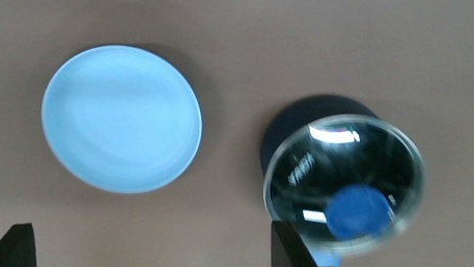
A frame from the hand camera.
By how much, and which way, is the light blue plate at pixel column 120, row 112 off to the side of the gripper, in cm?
Roughly 6.1cm left.

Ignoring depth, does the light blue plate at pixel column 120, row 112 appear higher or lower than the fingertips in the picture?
The light blue plate at pixel column 120, row 112 is higher in the picture.

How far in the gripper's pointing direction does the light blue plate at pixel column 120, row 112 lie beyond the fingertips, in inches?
13.8in more.

